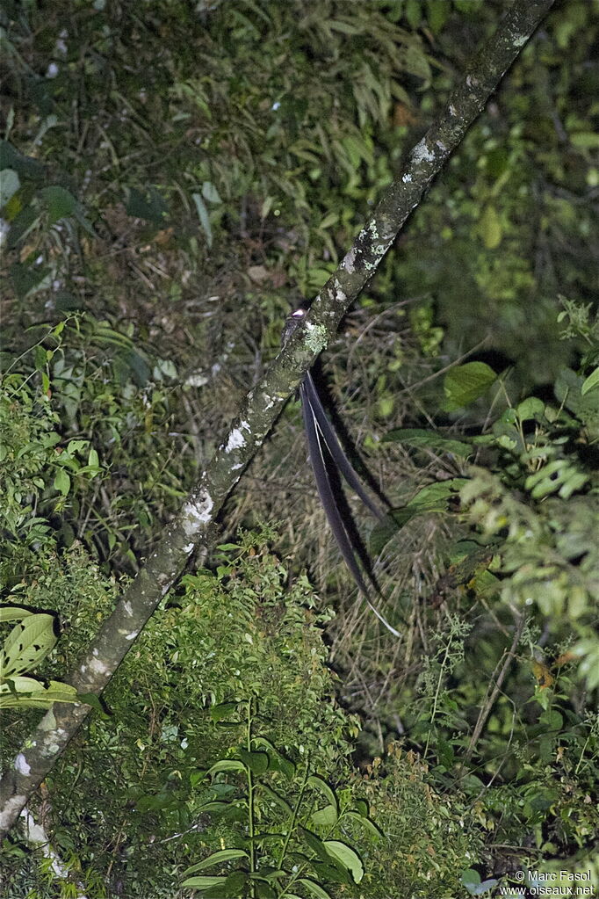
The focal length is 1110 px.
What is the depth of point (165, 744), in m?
1.977
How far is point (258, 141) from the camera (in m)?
2.857
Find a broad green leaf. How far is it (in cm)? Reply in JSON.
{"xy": [414, 508], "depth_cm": 230.8}
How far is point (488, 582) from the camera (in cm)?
211.8
